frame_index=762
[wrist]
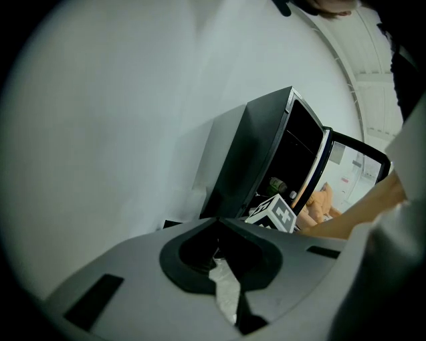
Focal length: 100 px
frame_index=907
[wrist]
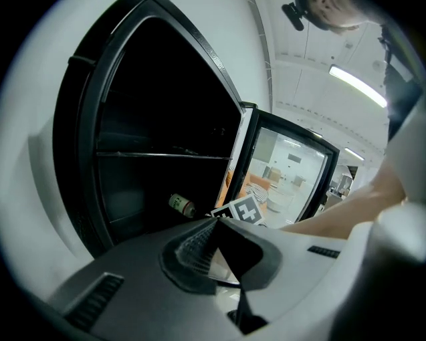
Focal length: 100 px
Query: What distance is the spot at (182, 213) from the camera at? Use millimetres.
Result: 355
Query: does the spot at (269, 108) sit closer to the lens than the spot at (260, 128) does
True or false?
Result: False
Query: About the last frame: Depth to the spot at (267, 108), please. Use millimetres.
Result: 2508
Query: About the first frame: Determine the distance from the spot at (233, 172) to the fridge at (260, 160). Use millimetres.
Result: 208
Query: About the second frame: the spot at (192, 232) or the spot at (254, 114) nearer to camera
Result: spot at (192, 232)
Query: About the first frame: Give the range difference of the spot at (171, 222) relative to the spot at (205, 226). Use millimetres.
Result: 614
